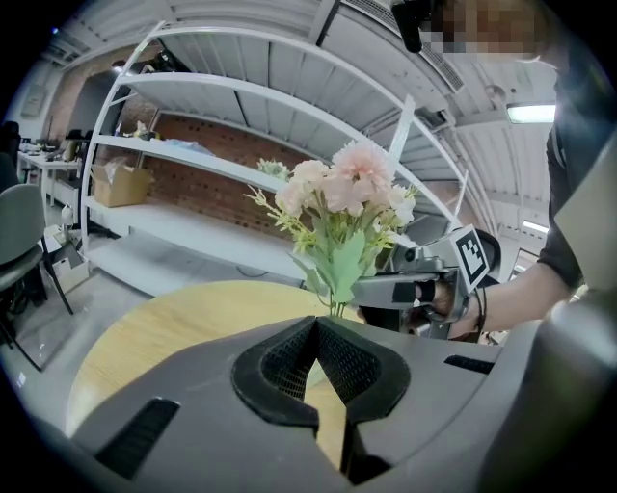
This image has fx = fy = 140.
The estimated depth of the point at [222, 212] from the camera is 1.194 metres.
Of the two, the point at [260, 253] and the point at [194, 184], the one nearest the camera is the point at [260, 253].
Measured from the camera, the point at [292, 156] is 1.195 metres away.
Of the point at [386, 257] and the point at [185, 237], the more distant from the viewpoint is the point at [386, 257].
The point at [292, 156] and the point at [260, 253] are 0.937 metres apart.
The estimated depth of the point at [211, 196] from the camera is 1.129 metres.
